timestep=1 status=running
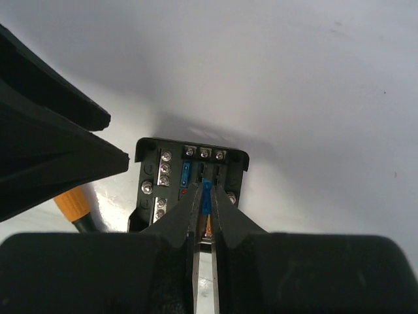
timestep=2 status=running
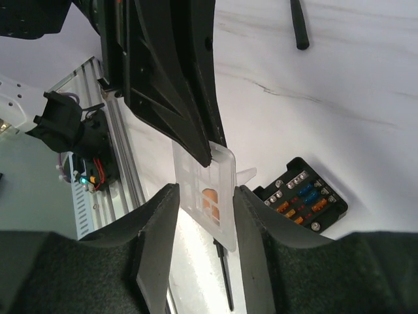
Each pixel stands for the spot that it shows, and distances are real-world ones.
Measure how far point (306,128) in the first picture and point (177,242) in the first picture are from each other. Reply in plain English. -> From point (306,128) in the first picture to point (177,242) in the first picture it is 192 mm.
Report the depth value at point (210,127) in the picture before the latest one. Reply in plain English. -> The depth at point (210,127) in the picture before the latest one is 229 mm.
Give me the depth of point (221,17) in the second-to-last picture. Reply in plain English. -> The z-distance from the camera to point (221,17) in the second-to-last picture is 220 mm.
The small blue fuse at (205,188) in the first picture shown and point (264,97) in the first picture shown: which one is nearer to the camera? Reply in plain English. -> Of the small blue fuse at (205,188) in the first picture shown and point (264,97) in the first picture shown, the lower depth value goes to the small blue fuse at (205,188) in the first picture shown.
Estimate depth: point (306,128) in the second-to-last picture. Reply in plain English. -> Along the camera's viewing axis, point (306,128) in the second-to-last picture is 229 mm out.
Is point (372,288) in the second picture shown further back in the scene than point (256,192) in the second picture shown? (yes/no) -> no
